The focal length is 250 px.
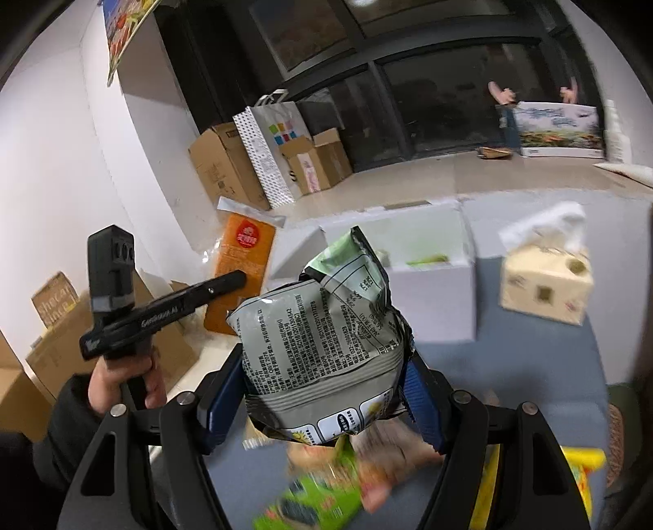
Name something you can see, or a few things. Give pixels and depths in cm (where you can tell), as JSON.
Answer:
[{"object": "crumpled grey snack bag", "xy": [318, 326], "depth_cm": 9.4}, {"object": "cream tissue box", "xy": [545, 285]}, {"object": "pale tiled floor", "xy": [408, 179]}, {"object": "grey-blue tabletop", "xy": [510, 367], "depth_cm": 21.7}]

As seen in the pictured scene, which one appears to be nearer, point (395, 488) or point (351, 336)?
point (351, 336)

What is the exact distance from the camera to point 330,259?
0.302 feet

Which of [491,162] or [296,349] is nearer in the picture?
[296,349]

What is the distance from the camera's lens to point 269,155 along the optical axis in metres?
0.788

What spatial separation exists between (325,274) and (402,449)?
6.17 inches

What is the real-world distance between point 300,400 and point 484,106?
39.70 inches

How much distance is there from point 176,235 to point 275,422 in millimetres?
1021

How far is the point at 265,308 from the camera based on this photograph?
99 mm

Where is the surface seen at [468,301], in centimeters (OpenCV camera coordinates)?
(16.5, 2.2, 24.6)

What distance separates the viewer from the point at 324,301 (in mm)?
95

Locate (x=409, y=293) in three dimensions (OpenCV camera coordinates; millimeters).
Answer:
(100, 13, 274)

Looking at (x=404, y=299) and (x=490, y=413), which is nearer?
(x=490, y=413)

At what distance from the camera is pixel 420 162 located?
28.75 inches

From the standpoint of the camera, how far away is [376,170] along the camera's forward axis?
86.3 cm

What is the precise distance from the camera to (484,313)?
0.303m

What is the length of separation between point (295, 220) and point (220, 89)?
3.268 ft

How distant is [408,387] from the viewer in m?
0.091
